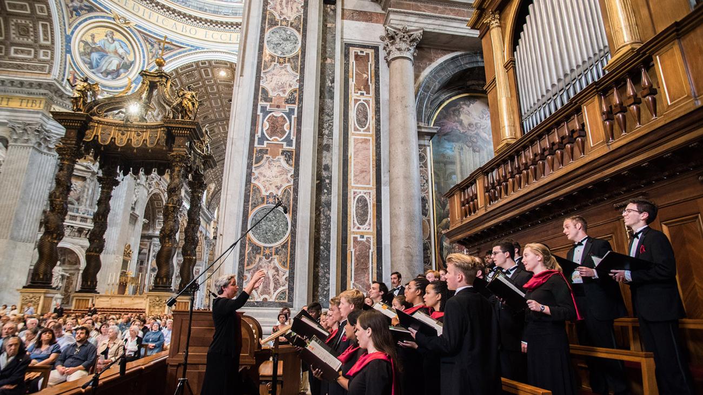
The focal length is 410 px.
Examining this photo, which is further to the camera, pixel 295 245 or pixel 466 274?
pixel 295 245

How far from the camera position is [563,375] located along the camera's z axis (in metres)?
2.77

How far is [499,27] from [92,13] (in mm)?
18733

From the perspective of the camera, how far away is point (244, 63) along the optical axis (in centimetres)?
963

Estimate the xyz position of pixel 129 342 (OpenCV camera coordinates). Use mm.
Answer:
(-3506, 2298, 6512)

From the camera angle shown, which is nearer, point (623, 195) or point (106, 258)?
point (623, 195)

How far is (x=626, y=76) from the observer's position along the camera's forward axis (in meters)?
3.67

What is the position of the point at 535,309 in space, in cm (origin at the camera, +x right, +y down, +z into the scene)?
(125, 76, 279)

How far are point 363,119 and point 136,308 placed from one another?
8641 millimetres

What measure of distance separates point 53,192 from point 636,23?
13.5 m

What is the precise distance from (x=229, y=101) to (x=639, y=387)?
24.3 metres

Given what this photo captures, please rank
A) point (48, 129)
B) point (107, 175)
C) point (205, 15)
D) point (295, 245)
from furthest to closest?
point (205, 15), point (48, 129), point (107, 175), point (295, 245)

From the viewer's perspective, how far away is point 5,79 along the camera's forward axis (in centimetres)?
1666

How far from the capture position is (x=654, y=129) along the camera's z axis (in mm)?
3164

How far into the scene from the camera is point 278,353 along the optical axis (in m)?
5.07

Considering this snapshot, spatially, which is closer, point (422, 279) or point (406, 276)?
point (422, 279)

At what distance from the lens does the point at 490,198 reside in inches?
242

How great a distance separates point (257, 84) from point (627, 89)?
7654 millimetres

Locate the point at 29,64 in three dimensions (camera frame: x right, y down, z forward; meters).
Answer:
(-13.24, -5.49, 16.95)

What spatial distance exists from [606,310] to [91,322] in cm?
818

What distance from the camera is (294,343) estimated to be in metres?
3.64

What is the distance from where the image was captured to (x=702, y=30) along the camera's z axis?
2.96 metres

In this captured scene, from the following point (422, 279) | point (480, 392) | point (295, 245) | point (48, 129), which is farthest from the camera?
point (48, 129)
